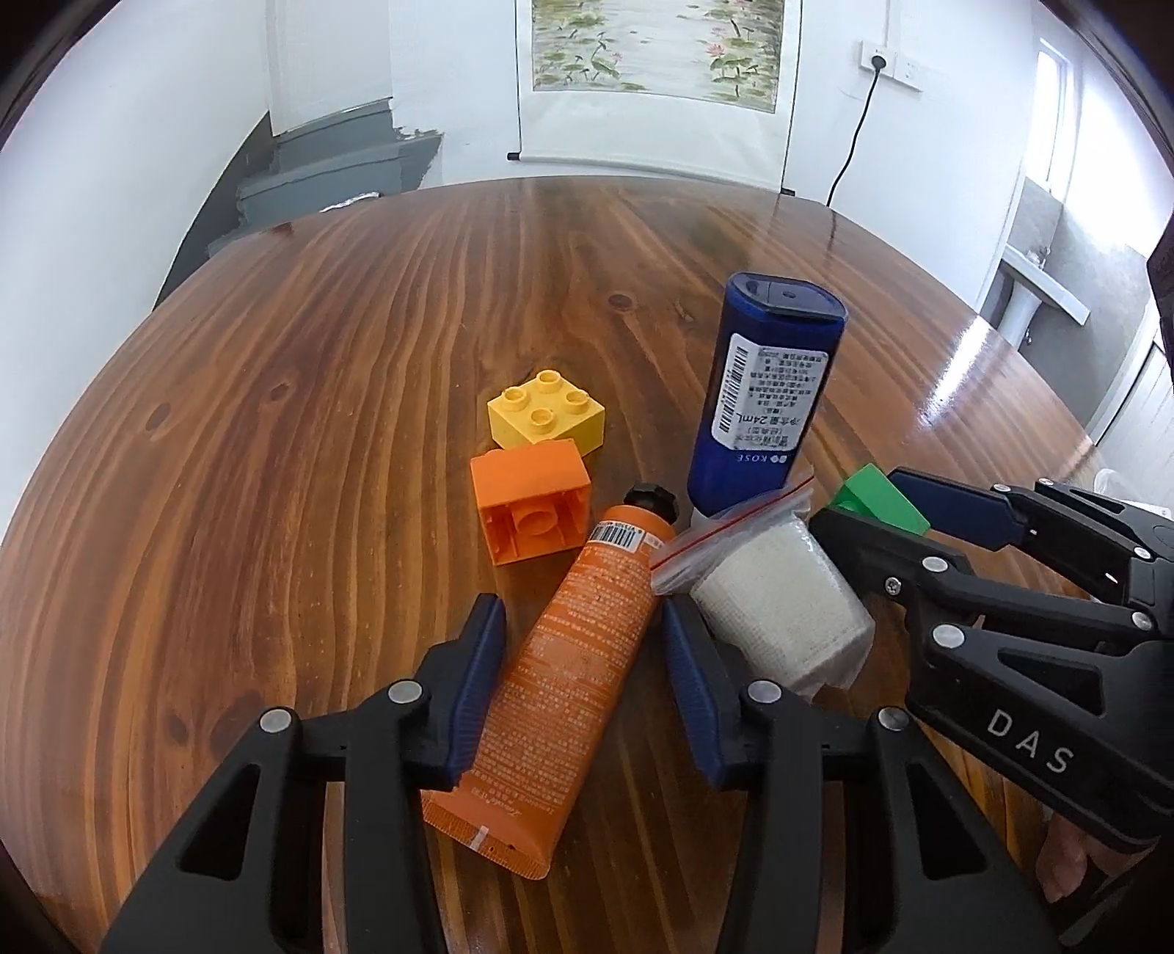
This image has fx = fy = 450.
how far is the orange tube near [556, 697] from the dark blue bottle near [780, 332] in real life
9 cm.
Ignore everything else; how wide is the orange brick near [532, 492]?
3 cm.
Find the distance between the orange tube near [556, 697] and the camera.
10 cm.
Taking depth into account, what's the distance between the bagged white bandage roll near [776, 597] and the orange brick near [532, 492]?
7 cm.
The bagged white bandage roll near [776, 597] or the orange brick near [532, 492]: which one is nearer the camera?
The bagged white bandage roll.
